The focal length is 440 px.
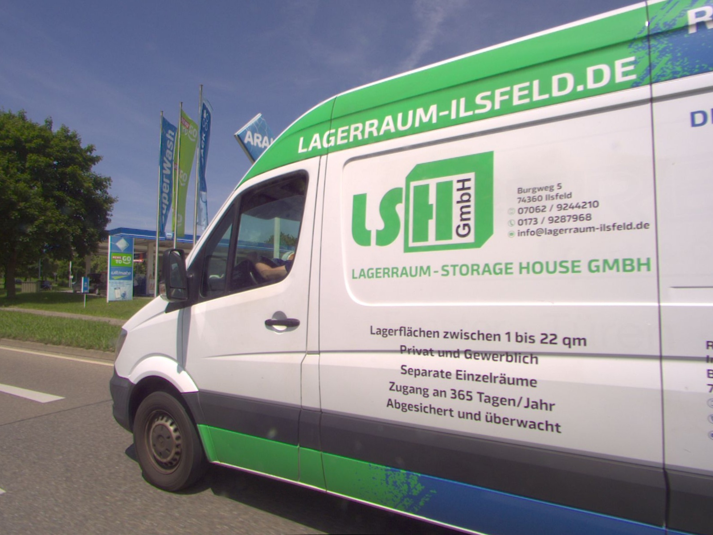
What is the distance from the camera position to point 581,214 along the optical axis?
1.86m

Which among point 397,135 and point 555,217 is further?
point 397,135

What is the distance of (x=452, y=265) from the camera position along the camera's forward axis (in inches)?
82.5

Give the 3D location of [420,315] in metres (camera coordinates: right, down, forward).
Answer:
(0.31, 0.22, 2.11)

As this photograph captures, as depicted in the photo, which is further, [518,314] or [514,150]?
[514,150]

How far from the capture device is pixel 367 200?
2.34 metres

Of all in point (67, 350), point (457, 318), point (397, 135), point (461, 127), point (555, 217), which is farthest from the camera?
point (67, 350)

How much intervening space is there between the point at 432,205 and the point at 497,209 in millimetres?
308

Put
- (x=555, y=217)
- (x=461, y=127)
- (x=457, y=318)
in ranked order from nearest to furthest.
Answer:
1. (x=555, y=217)
2. (x=457, y=318)
3. (x=461, y=127)

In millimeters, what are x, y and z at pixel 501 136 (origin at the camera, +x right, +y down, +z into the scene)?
(668, -584, 2070)

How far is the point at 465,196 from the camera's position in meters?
2.13

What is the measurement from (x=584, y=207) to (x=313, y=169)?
4.68 feet

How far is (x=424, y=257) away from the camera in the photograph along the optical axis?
2.16 m

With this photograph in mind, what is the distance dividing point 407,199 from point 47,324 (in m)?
12.0

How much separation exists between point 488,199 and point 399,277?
1.80 ft

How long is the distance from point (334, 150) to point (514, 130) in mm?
966

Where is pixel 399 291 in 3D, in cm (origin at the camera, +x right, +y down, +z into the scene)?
(21, 12, 220)

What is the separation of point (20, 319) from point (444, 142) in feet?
44.9

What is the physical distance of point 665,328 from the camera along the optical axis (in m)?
1.67

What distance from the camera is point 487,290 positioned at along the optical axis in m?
1.99

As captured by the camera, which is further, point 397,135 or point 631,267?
point 397,135

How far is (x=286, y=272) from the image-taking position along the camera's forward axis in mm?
2578

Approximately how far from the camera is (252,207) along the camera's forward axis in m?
2.75
